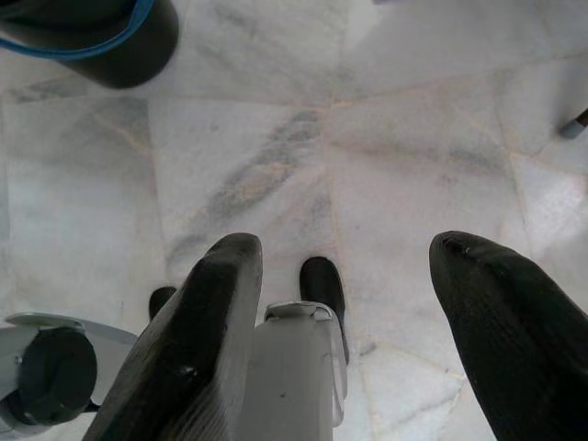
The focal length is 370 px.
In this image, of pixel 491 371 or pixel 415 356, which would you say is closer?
pixel 491 371

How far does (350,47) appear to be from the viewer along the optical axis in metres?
0.682

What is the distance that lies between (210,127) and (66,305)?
43.8 centimetres

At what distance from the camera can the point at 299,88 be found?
68.6 cm

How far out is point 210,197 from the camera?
0.690 metres

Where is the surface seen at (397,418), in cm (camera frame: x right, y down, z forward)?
(17.2, 32.8, 61.6)

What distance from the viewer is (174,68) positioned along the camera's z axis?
0.726 meters

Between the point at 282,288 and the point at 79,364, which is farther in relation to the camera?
the point at 282,288

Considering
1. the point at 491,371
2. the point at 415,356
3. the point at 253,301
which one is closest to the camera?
the point at 491,371

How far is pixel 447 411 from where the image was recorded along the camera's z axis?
1.991ft

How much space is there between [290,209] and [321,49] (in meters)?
0.303

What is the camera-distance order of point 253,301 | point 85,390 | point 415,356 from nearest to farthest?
point 253,301, point 85,390, point 415,356

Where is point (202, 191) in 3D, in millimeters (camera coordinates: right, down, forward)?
(-168, -51, 694)

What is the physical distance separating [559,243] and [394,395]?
371mm

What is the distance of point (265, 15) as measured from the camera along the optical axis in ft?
2.329

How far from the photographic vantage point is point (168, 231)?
697 millimetres

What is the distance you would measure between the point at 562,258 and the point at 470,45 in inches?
15.67

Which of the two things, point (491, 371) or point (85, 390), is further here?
point (85, 390)

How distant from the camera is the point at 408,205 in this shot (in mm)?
645

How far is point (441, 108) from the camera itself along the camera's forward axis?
0.655m

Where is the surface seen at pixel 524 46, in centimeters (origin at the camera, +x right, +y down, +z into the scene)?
(40.4, -30.3, 65.0)

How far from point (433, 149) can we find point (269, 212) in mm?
308

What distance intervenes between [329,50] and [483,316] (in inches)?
27.42
